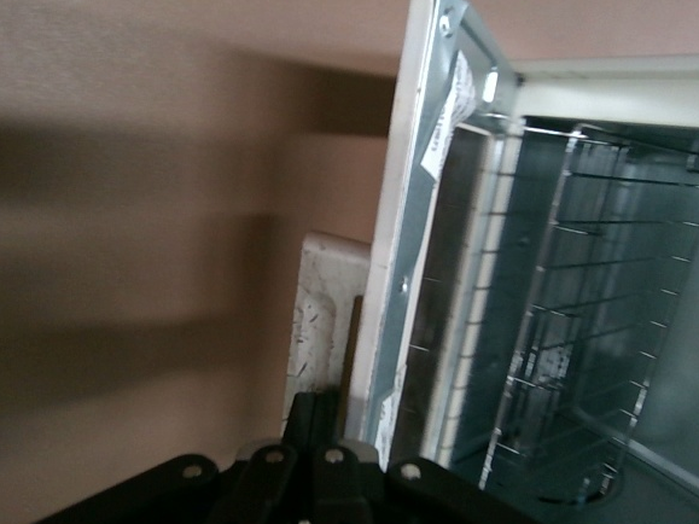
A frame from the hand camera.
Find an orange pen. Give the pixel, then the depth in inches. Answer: not visible
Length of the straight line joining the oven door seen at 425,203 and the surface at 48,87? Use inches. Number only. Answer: 5.6
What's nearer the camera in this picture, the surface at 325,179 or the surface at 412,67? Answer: surface at 412,67
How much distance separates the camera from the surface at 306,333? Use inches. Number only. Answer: 6.1
